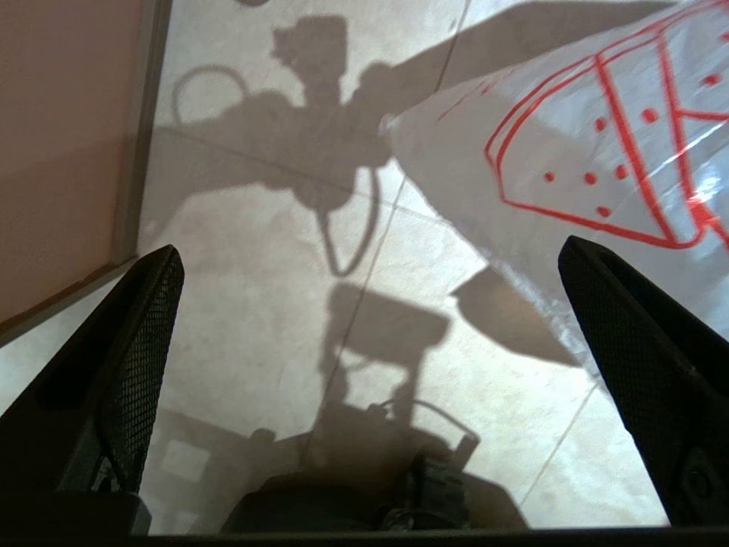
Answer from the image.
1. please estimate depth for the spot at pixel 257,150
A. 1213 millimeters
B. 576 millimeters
B.
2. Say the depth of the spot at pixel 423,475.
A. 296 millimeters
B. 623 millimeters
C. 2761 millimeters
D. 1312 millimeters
B.
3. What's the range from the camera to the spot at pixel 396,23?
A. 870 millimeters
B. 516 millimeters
B.
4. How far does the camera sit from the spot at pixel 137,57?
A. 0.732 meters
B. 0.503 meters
B.
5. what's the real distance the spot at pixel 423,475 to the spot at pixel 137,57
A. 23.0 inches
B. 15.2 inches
A.
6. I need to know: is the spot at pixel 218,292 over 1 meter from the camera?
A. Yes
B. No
B.
